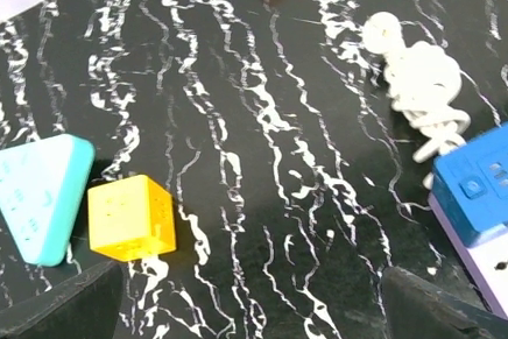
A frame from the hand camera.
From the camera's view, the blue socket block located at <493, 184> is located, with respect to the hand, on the right.
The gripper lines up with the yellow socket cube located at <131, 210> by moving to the left.
